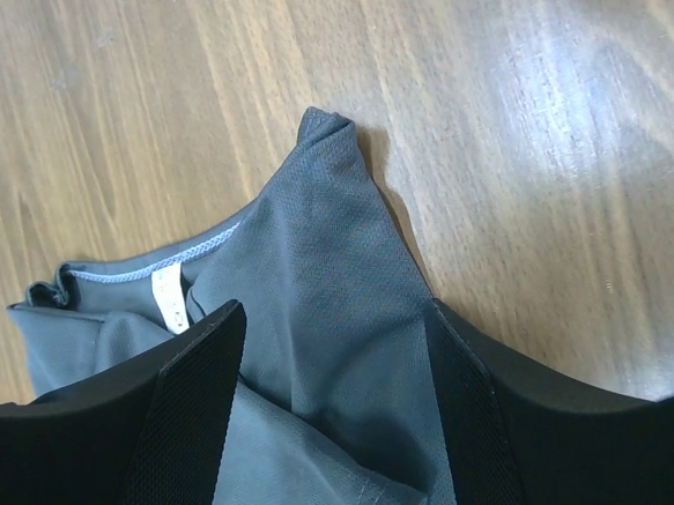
- the spot at pixel (185, 200) z-depth: 7.9 inches
- distance from camera to the spot at pixel (226, 199): 7.5 inches
- real distance the spot at pixel (615, 2) to the spot at pixel (207, 374): 5.8 inches
- camera depth of the spot at pixel (207, 374): 4.5 inches
- viewer distance to the spot at pixel (622, 474): 1.9 inches
- lens-to-spot at pixel (646, 287) distance: 4.8 inches
- depth of the spot at pixel (615, 2): 4.7 inches
- measured depth of the spot at pixel (319, 245): 6.2 inches
